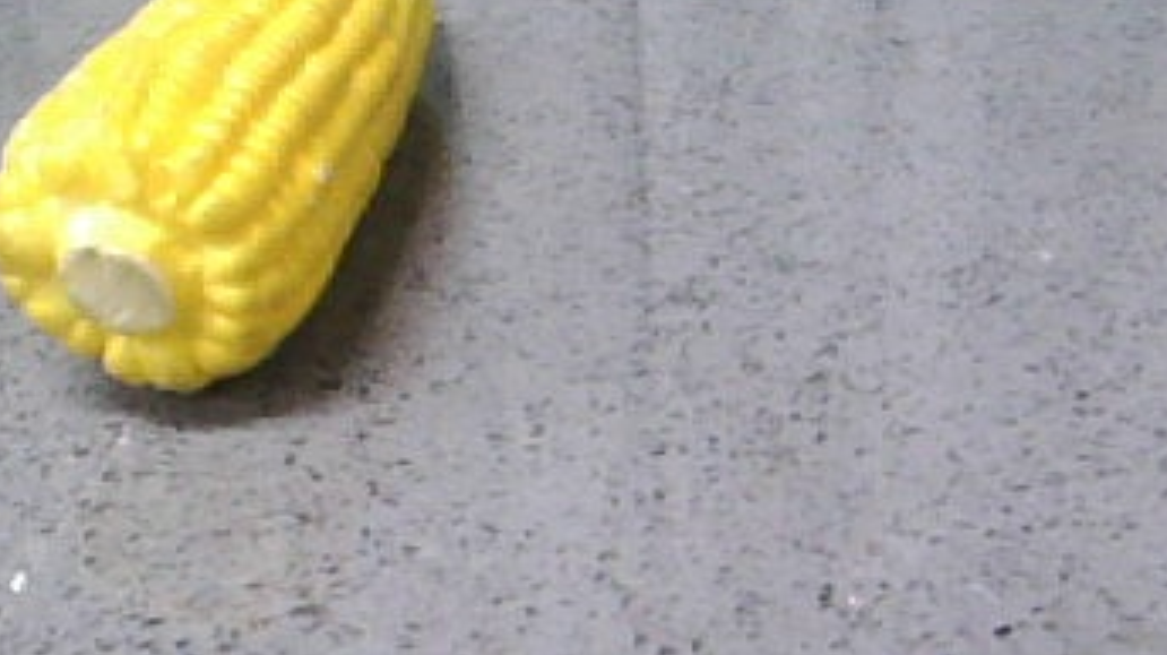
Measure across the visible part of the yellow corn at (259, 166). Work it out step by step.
Physical size ≈ 5.3 cm
Edge pixels: (123, 30), (341, 248)
Size in pixels = √((341 − 123)² + (248 − 30)²) = 308 px
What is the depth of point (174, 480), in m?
0.25
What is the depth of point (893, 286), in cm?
29.7
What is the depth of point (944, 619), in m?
0.22
